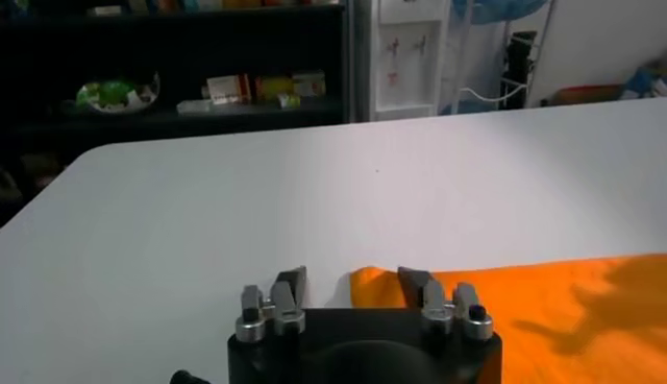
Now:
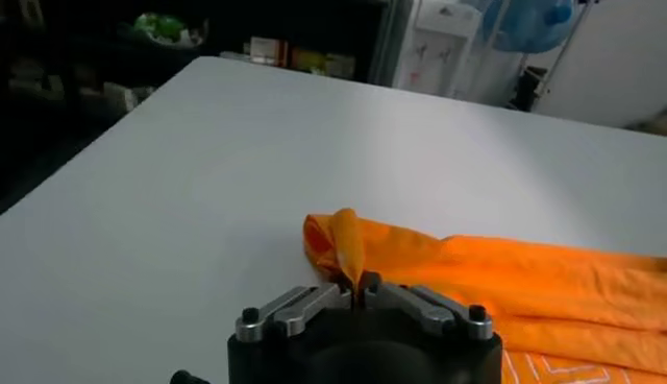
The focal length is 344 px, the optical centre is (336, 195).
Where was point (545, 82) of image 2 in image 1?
[538, 47]
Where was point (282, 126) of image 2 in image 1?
[192, 258]
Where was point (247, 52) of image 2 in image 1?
[207, 96]
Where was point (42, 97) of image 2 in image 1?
[2, 198]
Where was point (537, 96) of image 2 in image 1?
[532, 62]
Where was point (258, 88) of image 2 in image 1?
[166, 181]
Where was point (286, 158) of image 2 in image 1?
[185, 349]
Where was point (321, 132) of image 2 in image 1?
[258, 250]
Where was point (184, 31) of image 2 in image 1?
[132, 93]
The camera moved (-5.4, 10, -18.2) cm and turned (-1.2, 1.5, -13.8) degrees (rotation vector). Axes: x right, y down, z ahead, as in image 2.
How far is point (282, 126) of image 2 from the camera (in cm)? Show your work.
Match in image 1: (192, 258)
Lens distortion: small
With the camera's turn undone = (192, 258) rotated by (1.2, -1.5, 13.8) degrees = (172, 214)
Parallax in x = 172 − 282 = -110 px
Pixels from centre = 172 − 336 = -164 px
Depth = (focal length × move right − pixels from centre × move ahead) ÷ parallax = (344 × (-5.4) − (-164) × (-18.2)) ÷ (-110) = (-1857.6 − 2984.8) ÷ (-110) = -4842.4 ÷ (-110) = 44.0 cm
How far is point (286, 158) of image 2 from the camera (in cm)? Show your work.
Match in image 1: (185, 349)
Lens distortion: small
With the camera's turn undone = (185, 349) rotated by (1.2, -1.5, 13.8) degrees = (144, 301)
Parallax in y = 301 − 158 = 143 px
Pixels from centre = 301 − 195 = 106 px
Depth = (focal length × move down − pixels from centre × move ahead) ÷ parallax = (344 × 10 − 106 × (-18.2)) ÷ 143 = (3440 − (-1929.2)) ÷ 143 = 5369.2 ÷ 143 = 37.5 cm
